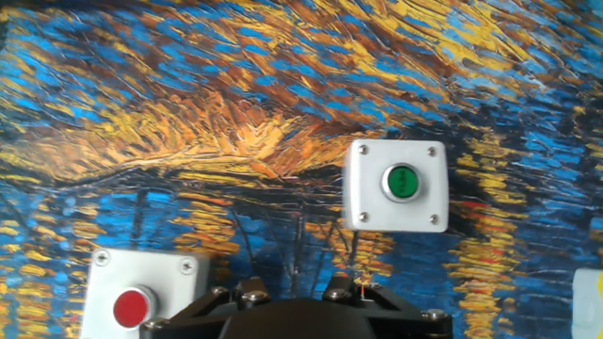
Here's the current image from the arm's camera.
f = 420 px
Please work out how wide the green-button box at pixel (394, 185) is. Tell me briefly. Answer: It's about 2.3 centimetres across.
Distance, the green-button box at pixel (394, 185) to the red-button box at pixel (142, 296)? Tell me briefly. Answer: Roughly 19.1 centimetres in a straight line.
